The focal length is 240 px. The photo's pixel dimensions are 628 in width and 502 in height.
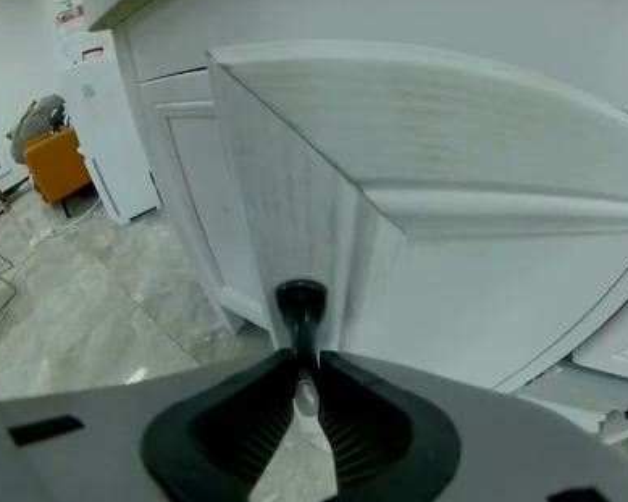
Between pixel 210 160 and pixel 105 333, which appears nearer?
pixel 210 160

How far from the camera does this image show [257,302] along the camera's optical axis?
1.534 ft

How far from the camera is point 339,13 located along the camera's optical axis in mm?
117

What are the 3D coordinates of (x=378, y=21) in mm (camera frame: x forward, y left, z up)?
(112, -41, 141)

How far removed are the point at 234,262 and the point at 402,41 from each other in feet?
1.250

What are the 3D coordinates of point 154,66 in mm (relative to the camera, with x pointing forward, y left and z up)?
(214, 193, 219)

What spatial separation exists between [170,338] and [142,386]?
2.508ft

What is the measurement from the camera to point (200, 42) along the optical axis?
17.2cm

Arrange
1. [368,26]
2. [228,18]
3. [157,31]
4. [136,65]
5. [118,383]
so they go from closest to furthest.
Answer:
[368,26] → [228,18] → [157,31] → [136,65] → [118,383]

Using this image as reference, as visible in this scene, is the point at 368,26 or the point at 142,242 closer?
the point at 368,26

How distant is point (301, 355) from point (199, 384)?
45 mm

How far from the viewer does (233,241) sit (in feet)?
1.208

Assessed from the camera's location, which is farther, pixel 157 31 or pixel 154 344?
pixel 154 344

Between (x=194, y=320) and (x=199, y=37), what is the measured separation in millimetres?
753

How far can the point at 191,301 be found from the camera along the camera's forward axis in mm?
781

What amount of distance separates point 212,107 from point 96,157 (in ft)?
3.962

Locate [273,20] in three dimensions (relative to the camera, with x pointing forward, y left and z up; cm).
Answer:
(13.6, 3.0, 17.1)

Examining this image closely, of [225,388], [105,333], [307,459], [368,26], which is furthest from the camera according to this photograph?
[105,333]

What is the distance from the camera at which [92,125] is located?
817 millimetres

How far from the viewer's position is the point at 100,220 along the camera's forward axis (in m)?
1.199

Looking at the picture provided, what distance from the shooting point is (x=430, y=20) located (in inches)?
3.87

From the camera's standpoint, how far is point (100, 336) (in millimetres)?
661
